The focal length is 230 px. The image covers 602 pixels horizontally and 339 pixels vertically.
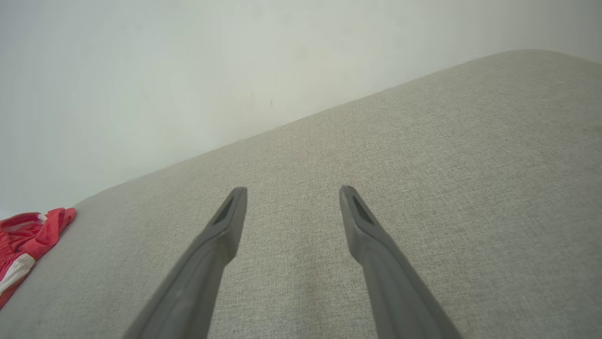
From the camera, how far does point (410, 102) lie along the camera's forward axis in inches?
11.90

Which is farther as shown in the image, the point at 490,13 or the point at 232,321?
the point at 490,13

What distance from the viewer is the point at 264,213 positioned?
0.238 metres

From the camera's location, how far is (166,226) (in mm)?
285

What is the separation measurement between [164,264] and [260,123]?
0.428 m

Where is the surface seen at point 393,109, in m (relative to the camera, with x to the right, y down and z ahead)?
(0.124, -0.105, 0.305)

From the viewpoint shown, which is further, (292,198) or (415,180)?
(292,198)

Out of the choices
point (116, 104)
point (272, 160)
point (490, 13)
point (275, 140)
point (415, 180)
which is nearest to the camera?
point (415, 180)

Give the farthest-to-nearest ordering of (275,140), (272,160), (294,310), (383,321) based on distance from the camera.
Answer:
1. (275,140)
2. (272,160)
3. (294,310)
4. (383,321)

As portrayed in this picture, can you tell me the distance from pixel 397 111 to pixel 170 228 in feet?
1.061

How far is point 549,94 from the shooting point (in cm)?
22.3

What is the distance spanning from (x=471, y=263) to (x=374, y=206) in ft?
0.255

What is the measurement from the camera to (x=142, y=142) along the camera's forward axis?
0.625 metres

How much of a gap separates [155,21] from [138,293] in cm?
51.8

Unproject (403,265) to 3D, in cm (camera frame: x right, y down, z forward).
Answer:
(3.1, 2.3, 6.8)

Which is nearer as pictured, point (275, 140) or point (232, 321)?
point (232, 321)

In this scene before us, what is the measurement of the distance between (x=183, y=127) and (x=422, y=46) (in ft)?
1.946

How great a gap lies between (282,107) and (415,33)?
1.047 feet

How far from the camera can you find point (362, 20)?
1.465ft

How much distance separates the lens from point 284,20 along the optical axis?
44.9 centimetres

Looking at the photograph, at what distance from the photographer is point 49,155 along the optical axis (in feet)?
2.156

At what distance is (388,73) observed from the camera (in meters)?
0.504

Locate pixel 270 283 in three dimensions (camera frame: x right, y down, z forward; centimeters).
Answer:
(-2.4, 7.6, 18.0)
